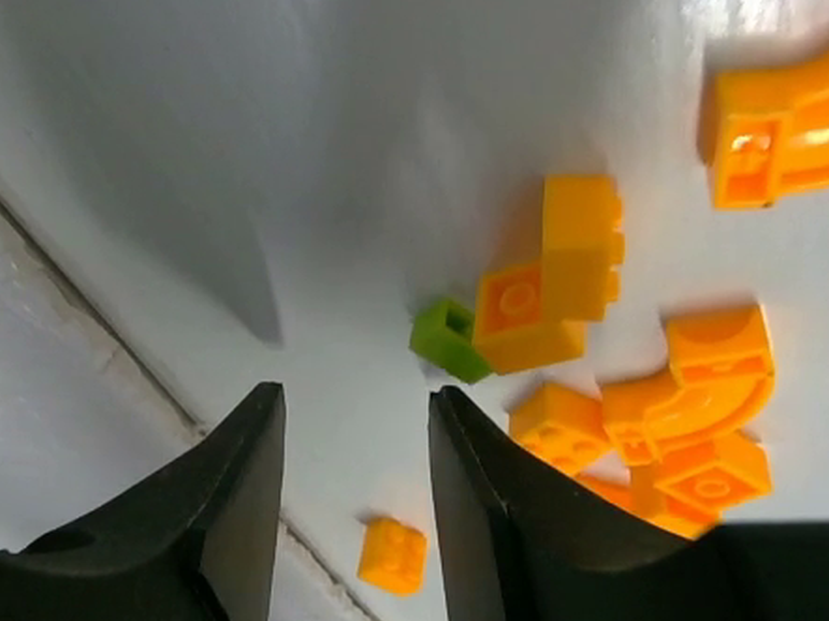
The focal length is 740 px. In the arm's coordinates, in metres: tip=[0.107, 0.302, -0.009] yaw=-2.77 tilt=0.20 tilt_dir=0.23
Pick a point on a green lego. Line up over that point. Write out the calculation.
Green lego: pixel (440, 339)
Going straight down, the gripper lands at: (365, 354)
Gap right in the picture: about 0.015 m
Gap up in the picture: about 0.018 m
Picture right, in the arm's axes = (cos(yaw), sin(yaw)) = (cos(-2.77), sin(-2.77)) = (-0.932, -0.363)
Picture up, in the arm's axes = (-sin(yaw), cos(yaw)) = (0.363, -0.932)
Move = gap right * picture right + gap up * picture up = 0.015 * (-0.932, -0.363) + 0.018 * (0.363, -0.932) = (-0.007, -0.022) m
Target = tip + move = (0.107, 0.302) + (-0.007, -0.022) = (0.100, 0.280) m
Distance to move = sqrt((-0.007)^2 + (-0.022)^2) = 0.023 m
Lined up before moving (within 0.02 m)? 0.023 >= 0.02, so no
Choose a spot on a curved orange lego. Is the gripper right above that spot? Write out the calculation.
Curved orange lego: pixel (715, 382)
Going straight down, the gripper lands at: (365, 354)
Gap right in the picture: about 0.064 m
Gap up in the picture: about 0.020 m (measured parallel to the ground, though from here the point appears below the landing spot)
Picture right, in the arm's axes = (cos(yaw), sin(yaw)) = (cos(-2.77), sin(-2.77)) = (-0.932, -0.363)
Picture up, in the arm's axes = (-sin(yaw), cos(yaw)) = (0.363, -0.932)
Move = gap right * picture right + gap up * picture up = 0.064 * (-0.932, -0.363) + 0.020 * (0.363, -0.932) = (-0.052, -0.042) m
Target = tip + move = (0.107, 0.302) + (-0.052, -0.042) = (0.055, 0.260) m
Distance to move = sqrt((-0.052)^2 + (-0.042)^2) = 0.067 m
Lined up (within 0.02 m)? 0.067 >= 0.02, so no
